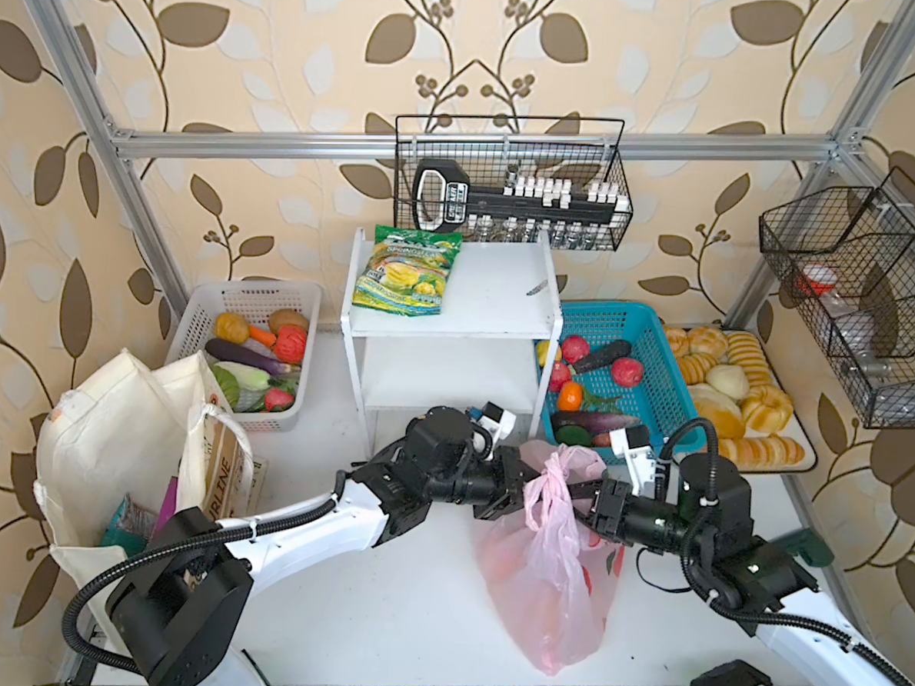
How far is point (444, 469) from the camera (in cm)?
64.9
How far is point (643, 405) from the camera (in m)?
1.08
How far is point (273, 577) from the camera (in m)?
0.49
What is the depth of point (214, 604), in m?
0.43
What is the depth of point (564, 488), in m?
0.69
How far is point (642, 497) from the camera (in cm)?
68.9
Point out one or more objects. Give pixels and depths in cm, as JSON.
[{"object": "brown potato", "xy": [237, 329], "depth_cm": 114.0}, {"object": "red tomato", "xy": [290, 339], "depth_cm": 109.3}, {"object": "small orange persimmon", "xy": [570, 392], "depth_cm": 104.3}, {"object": "green cabbage", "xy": [231, 391], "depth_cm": 103.7}]
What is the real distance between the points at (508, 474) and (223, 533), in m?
0.34
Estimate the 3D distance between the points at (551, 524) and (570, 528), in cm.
3.2
